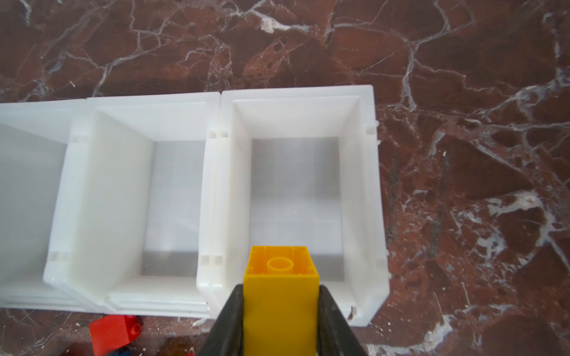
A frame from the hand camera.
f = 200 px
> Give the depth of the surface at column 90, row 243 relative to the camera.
Roughly 167 millimetres.
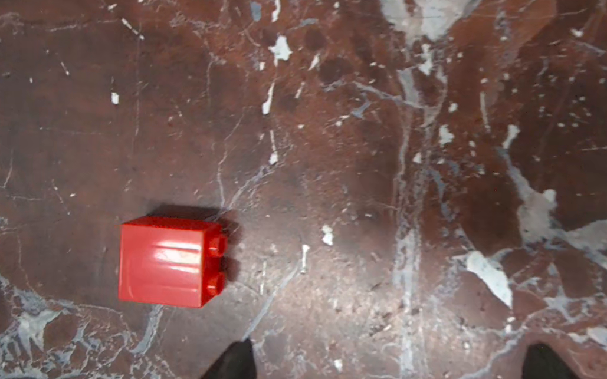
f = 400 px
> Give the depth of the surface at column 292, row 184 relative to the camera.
Roughly 188 millimetres.
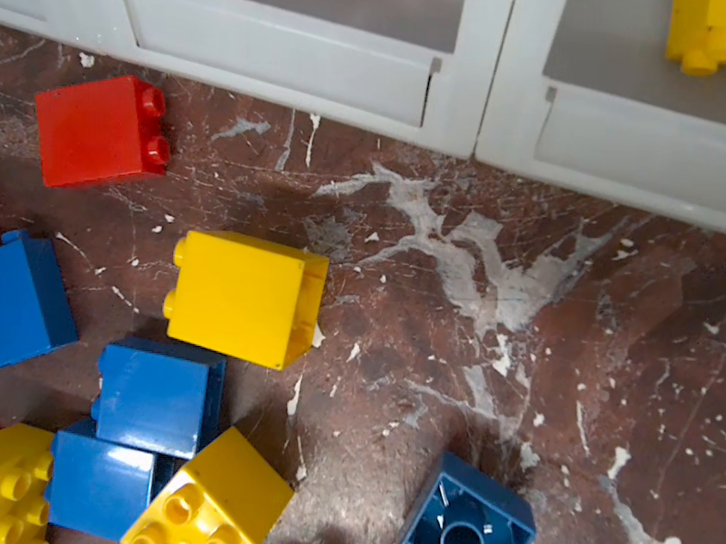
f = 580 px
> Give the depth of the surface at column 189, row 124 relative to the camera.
Roughly 211 millimetres.
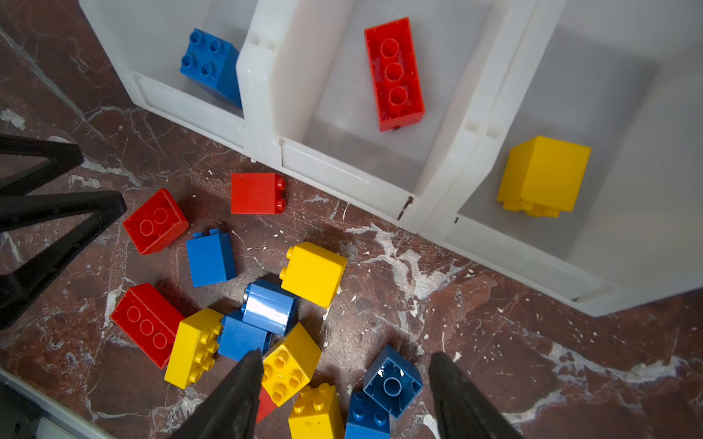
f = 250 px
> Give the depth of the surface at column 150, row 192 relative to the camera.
Roughly 235 millimetres.
